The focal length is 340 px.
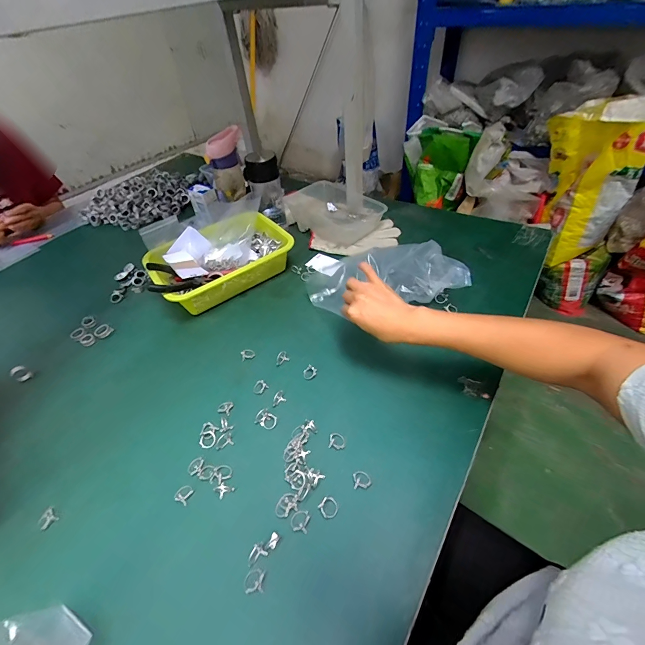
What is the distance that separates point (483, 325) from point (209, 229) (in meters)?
0.586

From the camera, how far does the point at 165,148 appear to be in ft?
7.273

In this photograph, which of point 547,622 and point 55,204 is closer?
point 547,622

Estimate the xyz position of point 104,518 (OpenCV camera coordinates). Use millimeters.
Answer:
(-266, 240, 414)

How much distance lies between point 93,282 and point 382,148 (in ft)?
6.607

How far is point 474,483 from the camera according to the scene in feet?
3.453

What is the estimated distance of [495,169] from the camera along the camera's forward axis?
142.2 centimetres

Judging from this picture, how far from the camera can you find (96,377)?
22.91 inches

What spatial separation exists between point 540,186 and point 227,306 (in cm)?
139.8

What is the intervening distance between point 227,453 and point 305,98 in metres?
2.486

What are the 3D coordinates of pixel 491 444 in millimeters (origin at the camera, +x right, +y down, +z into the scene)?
(571, 410, 1141)

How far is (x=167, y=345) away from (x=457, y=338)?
0.497m

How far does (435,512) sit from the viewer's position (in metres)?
0.382

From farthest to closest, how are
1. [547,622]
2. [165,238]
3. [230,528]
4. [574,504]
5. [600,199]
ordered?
1. [600,199]
2. [574,504]
3. [165,238]
4. [230,528]
5. [547,622]

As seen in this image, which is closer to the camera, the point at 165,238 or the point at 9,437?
the point at 9,437

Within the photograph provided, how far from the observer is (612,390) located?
350 millimetres

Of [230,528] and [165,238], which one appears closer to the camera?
[230,528]

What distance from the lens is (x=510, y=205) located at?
1420mm

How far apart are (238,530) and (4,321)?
662 millimetres

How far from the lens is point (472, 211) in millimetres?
1525

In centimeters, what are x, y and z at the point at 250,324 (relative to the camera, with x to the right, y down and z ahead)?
(-13.5, 0.3, 63.5)

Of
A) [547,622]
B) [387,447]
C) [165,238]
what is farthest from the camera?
[165,238]

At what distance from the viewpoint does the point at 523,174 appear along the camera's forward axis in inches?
56.82
